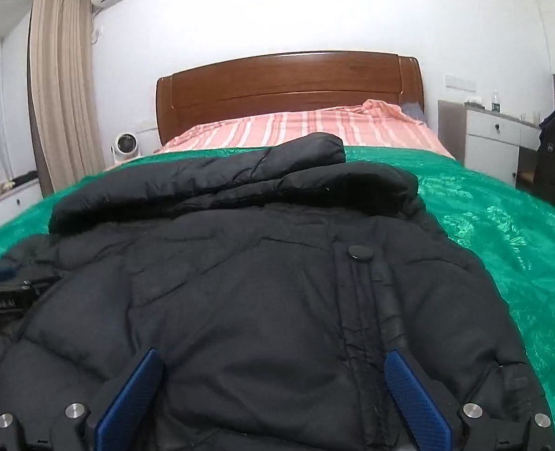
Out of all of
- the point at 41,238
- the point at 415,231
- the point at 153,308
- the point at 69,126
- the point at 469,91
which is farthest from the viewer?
the point at 69,126

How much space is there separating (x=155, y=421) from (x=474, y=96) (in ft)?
7.89

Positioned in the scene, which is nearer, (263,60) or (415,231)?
(415,231)

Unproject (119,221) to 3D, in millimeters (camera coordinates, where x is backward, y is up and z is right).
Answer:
(-307, 11, -190)

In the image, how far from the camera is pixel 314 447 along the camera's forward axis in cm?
6.6

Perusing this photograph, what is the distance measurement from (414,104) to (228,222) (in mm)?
1922

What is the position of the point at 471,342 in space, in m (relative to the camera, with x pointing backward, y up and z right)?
(-0.086, -0.042, 0.077)

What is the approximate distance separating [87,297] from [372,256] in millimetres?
154

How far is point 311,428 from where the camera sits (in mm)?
70

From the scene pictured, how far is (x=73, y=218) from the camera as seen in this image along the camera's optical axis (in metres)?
0.31

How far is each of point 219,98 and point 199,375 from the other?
2113 mm

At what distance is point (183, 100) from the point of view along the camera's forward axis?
1.98 m

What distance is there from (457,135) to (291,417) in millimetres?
1904

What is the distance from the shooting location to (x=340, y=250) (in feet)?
0.50

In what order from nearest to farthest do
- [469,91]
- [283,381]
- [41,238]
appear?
[283,381] → [41,238] → [469,91]

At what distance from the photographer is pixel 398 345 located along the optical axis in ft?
0.32

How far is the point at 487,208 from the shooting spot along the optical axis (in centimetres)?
33.0

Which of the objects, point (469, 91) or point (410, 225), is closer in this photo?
point (410, 225)

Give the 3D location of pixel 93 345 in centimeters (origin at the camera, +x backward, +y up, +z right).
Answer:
(-9.6, -4.9, -8.0)

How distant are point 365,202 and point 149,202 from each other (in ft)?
0.75

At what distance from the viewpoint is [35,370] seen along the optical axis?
7.6 cm

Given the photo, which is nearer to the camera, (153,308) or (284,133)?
(153,308)

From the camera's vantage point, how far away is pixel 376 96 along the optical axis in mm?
1694
